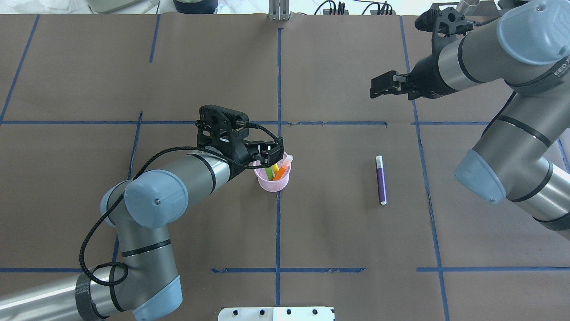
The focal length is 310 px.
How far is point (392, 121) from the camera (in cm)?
90.1
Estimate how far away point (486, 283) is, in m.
0.751
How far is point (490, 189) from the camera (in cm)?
42.9
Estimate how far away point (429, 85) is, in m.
0.511
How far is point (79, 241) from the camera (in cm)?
76.8
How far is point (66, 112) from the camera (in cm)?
90.1
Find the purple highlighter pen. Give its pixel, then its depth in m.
(382, 183), 0.827 m
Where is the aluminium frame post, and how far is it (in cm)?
(278, 10), 99.3 cm
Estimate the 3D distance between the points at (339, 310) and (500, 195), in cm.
45.4
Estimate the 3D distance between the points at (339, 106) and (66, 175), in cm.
77.7
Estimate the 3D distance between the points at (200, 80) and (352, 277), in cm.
70.0
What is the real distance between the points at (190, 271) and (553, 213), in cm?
71.2
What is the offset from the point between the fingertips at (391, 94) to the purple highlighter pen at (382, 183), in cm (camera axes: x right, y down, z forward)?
3.2, 20.2, 16.5
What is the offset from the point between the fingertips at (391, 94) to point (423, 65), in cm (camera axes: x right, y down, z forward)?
0.3, -1.7, -14.9
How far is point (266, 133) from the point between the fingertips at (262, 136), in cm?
20.0
